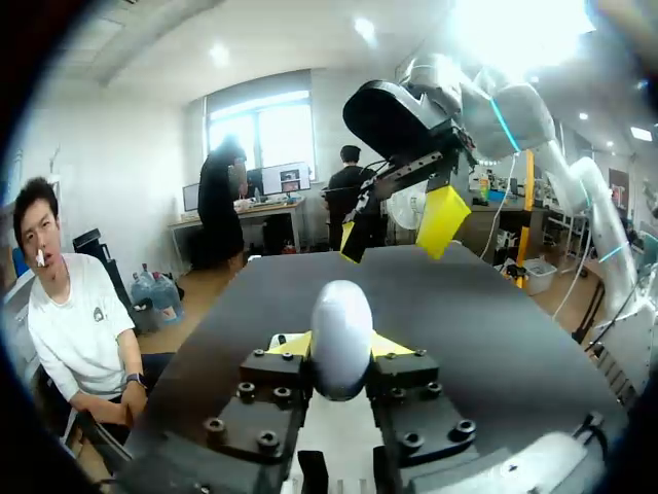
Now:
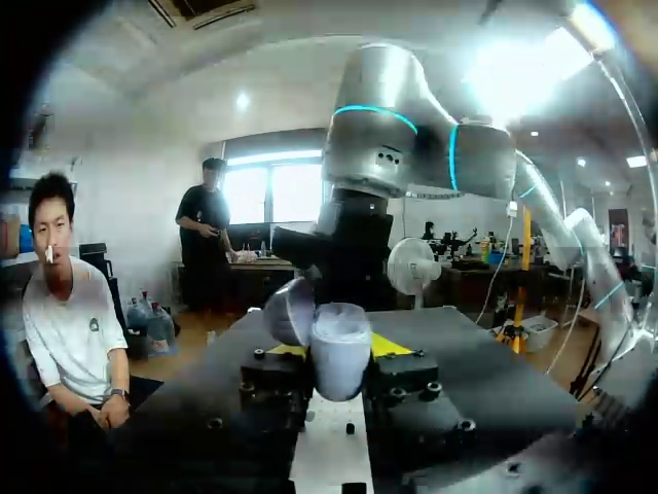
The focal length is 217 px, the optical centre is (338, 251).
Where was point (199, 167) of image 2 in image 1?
[181, 127]
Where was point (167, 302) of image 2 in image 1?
[168, 266]
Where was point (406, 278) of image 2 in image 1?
[407, 212]
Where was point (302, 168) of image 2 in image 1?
[290, 110]
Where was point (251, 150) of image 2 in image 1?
[234, 100]
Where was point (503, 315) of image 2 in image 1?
[504, 254]
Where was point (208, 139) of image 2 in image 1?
[186, 98]
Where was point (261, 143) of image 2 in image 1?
[244, 91]
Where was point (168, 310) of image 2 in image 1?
[169, 276]
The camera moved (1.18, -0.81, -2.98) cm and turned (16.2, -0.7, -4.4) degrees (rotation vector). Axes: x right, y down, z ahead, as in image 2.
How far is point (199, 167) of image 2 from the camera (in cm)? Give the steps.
In image 1: (181, 127)
Lens distortion: too large to triangulate
Depth by eye ≈ 263.2 cm
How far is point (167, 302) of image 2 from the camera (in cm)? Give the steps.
In image 1: (168, 266)
Lens distortion: too large to triangulate
Depth by eye ≈ 201.6 cm
